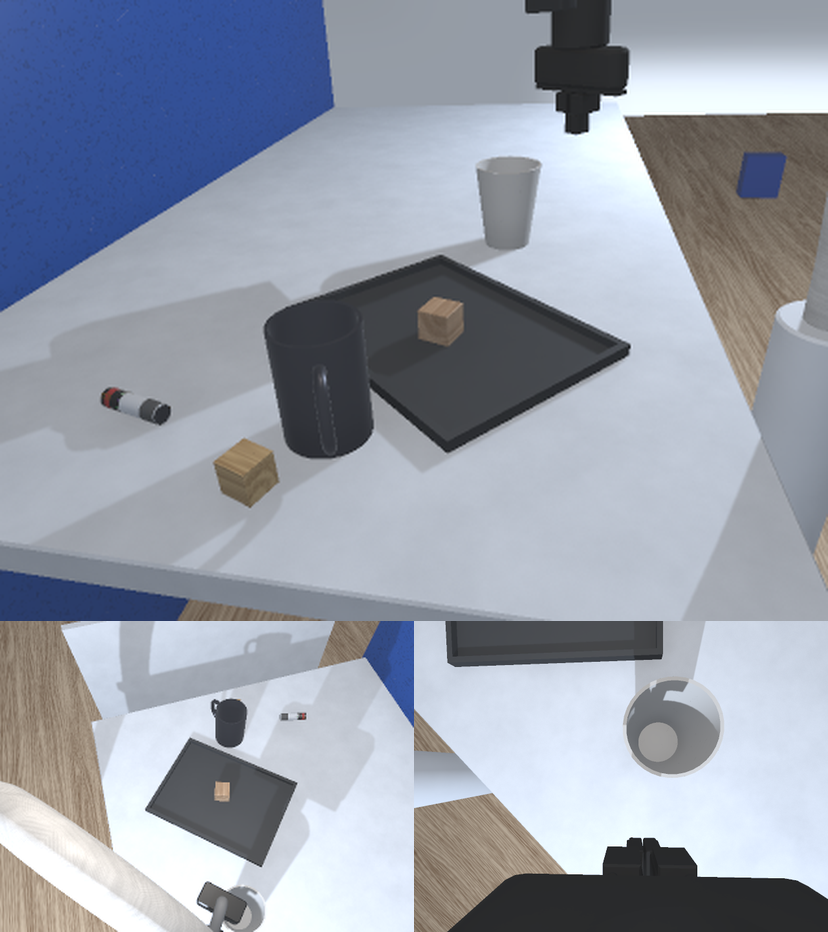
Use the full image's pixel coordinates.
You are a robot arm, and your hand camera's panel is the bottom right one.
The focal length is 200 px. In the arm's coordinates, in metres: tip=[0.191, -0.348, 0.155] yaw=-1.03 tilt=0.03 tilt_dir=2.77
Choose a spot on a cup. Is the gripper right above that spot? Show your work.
Cup: pixel (673, 726)
Spot straight below the gripper: (638, 812)
Offset right in the image ≈ 0.045 m
Offset up in the image ≈ 0.113 m
Image right, in the arm's axes = (cos(yaw), sin(yaw)) = (cos(-1.03), sin(-1.03)) = (0.515, -0.857)
Image up, in the arm's axes = (-sin(yaw), cos(yaw)) = (0.857, 0.515)
Move = offset right × image right + offset up × image up = 0.045 × (0.515, -0.857) + 0.113 × (0.857, 0.515) = (0.120, 0.020) m
Goal = tip + move = (0.191, -0.348) + (0.120, 0.020) = (0.311, -0.328) m
Length of the move = √(0.120² + 0.020²) = 0.122 m
Lined up (within 0.02 m)? 0.122 ≥ 0.02, so no
